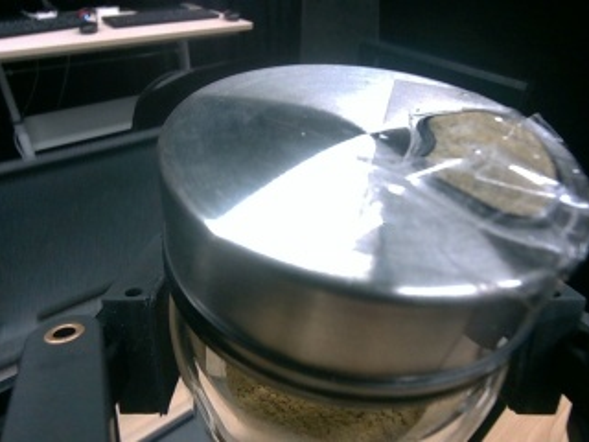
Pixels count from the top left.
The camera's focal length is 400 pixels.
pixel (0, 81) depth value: 1.6 meters
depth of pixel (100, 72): 2.0 meters
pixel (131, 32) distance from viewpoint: 1.5 meters
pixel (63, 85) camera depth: 1.9 meters
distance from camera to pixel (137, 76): 2.1 meters
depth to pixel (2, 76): 1.6 meters
